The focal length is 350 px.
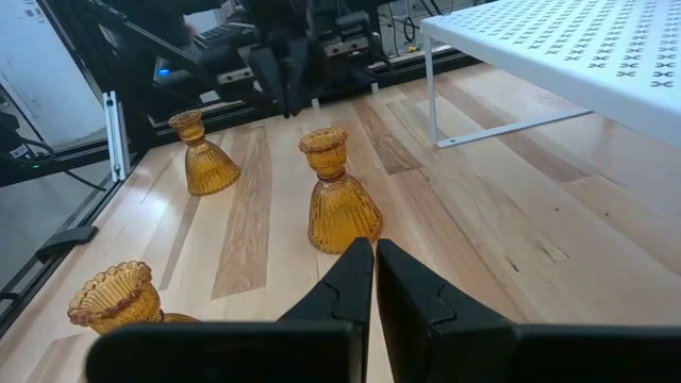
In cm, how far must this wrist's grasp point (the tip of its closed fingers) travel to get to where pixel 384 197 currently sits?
23.4

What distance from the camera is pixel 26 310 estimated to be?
1.019ft

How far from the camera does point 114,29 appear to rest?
0.514m

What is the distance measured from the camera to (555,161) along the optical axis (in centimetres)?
32.9

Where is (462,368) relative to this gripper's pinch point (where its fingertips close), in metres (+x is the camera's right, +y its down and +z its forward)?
(0.006, 0.005, -0.062)

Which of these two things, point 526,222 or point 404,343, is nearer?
point 404,343

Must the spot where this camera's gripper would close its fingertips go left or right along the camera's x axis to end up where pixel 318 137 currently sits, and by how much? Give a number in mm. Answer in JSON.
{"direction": "left", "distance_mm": 28}

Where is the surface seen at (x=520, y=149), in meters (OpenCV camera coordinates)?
(0.187, -0.046, 0.359)

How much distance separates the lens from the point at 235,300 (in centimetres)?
26.8

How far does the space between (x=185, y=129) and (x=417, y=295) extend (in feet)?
1.316

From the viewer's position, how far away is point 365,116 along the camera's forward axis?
519 mm

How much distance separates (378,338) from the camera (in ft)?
0.713

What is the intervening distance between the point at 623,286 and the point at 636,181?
0.122 m

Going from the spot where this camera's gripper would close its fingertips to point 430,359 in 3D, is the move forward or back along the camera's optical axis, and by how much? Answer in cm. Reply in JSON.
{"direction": "back", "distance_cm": 5.1}

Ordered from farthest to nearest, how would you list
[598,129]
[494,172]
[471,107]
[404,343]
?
[471,107]
[598,129]
[494,172]
[404,343]

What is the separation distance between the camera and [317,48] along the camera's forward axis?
1.132 ft

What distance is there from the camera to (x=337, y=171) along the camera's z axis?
10.71 inches

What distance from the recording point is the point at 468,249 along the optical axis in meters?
0.262

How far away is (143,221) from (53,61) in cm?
365.1

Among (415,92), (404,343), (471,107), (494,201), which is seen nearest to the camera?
(404,343)

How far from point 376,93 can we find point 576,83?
464mm

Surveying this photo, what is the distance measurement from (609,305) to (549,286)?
0.031m

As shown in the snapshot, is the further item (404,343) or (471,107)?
(471,107)

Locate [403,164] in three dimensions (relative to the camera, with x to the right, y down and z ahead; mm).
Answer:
(69, -33, 385)

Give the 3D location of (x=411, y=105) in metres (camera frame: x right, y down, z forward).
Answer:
(0.104, -0.132, 0.517)

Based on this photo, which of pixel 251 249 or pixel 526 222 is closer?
pixel 526 222

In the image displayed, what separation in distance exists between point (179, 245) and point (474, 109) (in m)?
0.396
